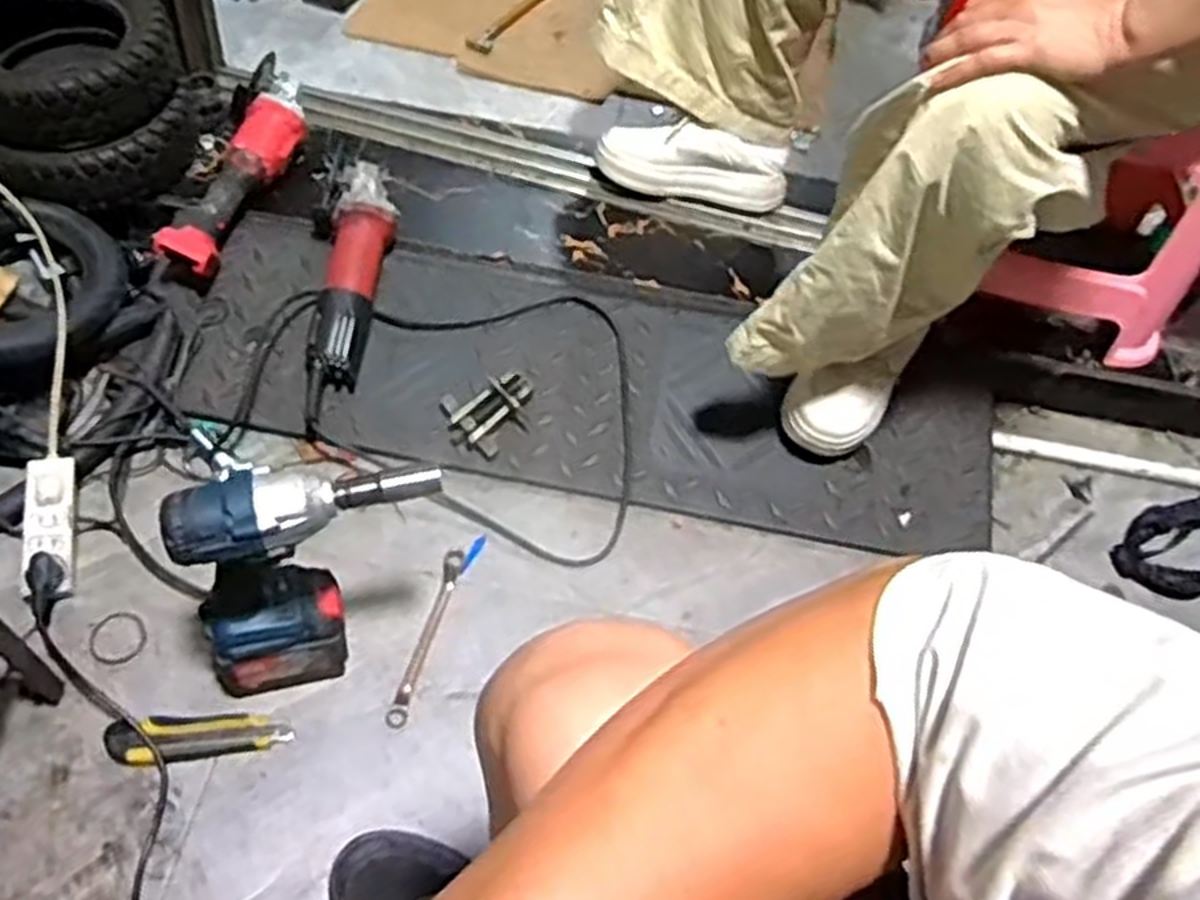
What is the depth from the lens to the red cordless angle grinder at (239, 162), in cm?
117.1
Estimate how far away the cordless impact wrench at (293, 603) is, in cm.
81.0
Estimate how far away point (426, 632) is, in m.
0.932
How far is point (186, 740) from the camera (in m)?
0.852
